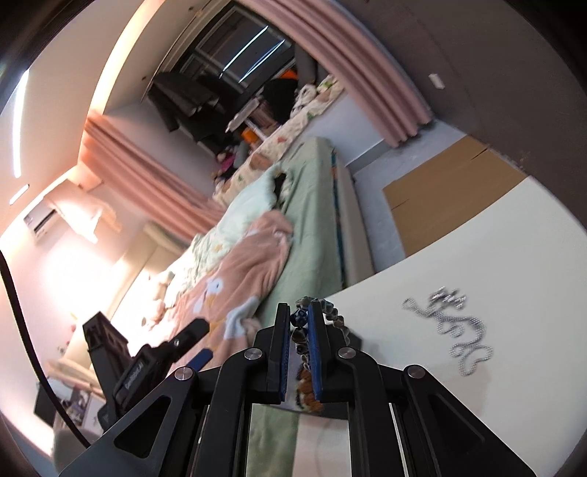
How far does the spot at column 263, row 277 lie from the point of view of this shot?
0.561 metres.

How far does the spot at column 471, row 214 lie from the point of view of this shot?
0.689 metres.

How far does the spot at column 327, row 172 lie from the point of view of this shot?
1.030 metres.

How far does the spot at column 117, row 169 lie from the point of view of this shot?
1.625 metres.

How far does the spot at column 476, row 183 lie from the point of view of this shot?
0.723 metres.

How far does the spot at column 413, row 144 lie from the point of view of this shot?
1.278 metres.

